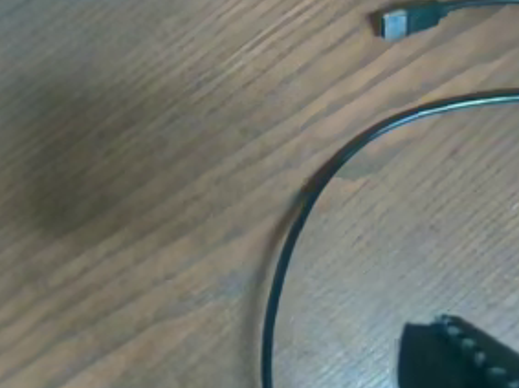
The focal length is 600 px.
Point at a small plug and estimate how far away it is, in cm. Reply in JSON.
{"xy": [413, 15], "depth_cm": 30.0}
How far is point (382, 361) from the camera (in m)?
0.259
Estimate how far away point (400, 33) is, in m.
0.300
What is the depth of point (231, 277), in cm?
27.9
